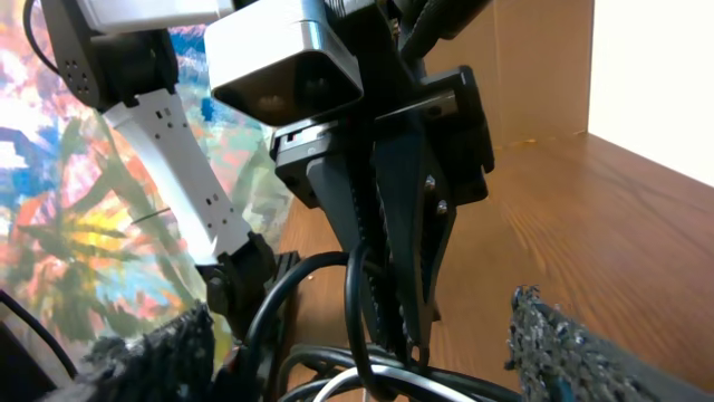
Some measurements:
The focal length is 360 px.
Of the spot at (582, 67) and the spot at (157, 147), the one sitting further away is the spot at (582, 67).
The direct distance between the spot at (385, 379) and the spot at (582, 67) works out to 39.6 in.
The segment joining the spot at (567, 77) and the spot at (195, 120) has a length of 37.6 in.
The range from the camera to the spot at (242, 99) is 4.8 in.
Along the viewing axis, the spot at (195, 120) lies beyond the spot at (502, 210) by 10.5 in.
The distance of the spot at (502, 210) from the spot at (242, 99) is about 25.9 in.
